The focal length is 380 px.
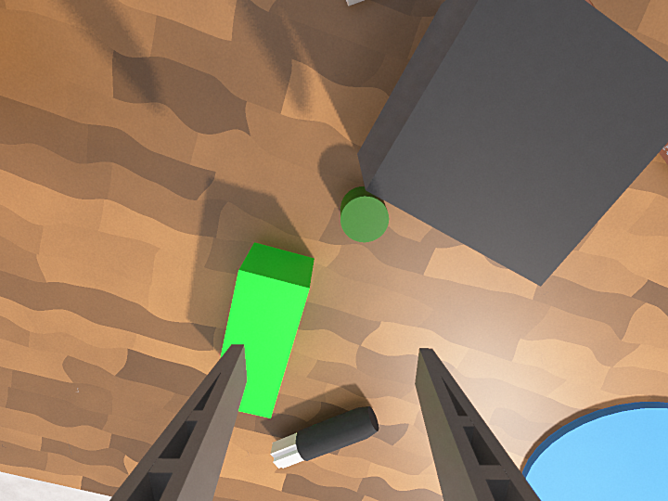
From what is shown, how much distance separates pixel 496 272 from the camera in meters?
0.156

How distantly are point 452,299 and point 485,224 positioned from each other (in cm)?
7.6

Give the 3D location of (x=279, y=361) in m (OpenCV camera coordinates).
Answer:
(-0.021, 0.043, 0.145)

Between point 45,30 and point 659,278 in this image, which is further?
point 659,278

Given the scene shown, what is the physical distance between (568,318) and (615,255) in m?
0.032

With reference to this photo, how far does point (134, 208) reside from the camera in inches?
5.81

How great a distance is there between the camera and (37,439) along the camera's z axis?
0.200 meters

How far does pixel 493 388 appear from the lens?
18.0 centimetres

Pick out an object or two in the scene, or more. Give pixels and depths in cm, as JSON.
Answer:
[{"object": "plug", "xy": [326, 437], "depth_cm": 17.8}, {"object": "block", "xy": [519, 127], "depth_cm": 8.3}, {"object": "coaster", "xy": [605, 456], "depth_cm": 19.2}, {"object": "cap", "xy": [363, 215], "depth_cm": 13.2}]

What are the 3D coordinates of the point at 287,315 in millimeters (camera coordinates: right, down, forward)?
(-17, 24, 136)

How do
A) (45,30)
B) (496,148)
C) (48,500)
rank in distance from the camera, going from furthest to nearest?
(48,500) → (45,30) → (496,148)

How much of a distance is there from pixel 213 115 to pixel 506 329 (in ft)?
0.490

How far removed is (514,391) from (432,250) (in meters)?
0.088

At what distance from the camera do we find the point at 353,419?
177 millimetres

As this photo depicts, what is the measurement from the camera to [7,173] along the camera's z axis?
14.3cm

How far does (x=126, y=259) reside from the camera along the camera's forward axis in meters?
0.157

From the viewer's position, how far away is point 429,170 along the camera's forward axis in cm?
8.7

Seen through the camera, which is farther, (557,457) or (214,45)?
(557,457)
